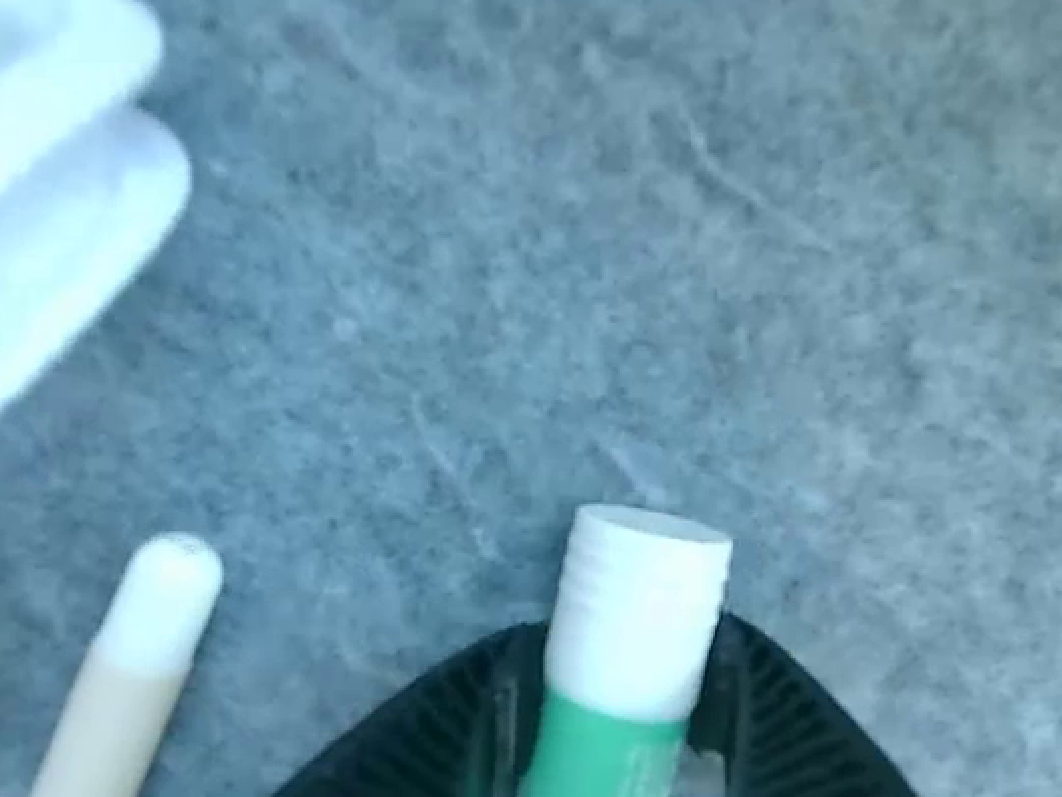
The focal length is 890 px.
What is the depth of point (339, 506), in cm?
12.1
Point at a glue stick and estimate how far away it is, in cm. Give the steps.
Location: (640, 575)
Edge pixels: (540, 724), (677, 753)
Size in pixels = sqrt((677 - 540)^2 + (753 - 724)^2) = 140 px
True size ≈ 1.7 cm
Distance = focal length * true size / size in pixels = 890 * 1.7 / 140 = 10.8 cm
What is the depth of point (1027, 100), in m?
0.115
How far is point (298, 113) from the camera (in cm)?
11.5
